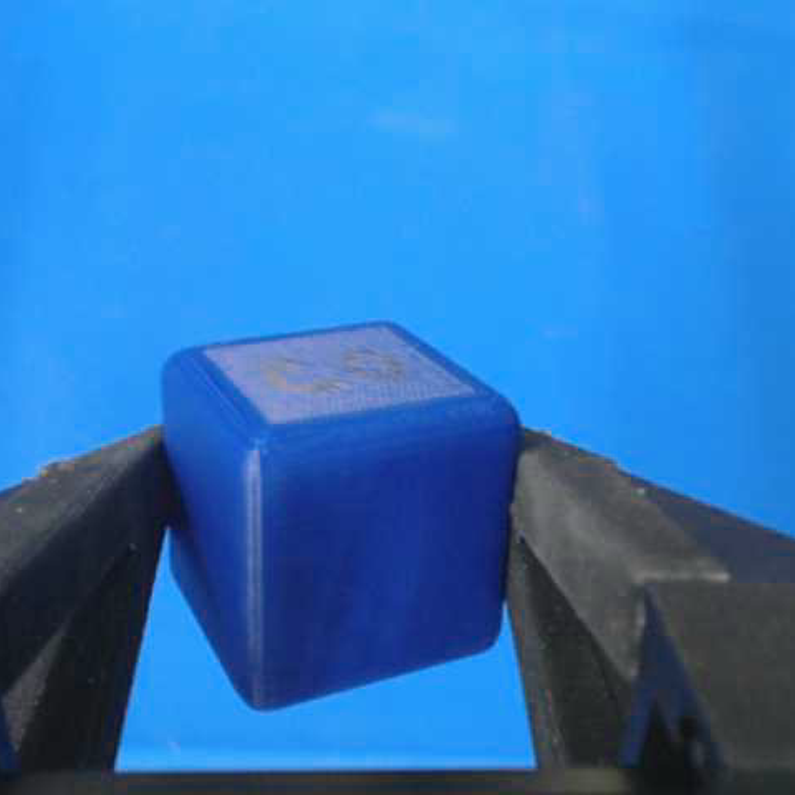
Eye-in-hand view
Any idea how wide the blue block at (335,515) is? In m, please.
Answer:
0.048 m.
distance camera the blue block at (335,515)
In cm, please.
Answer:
13.3 cm.
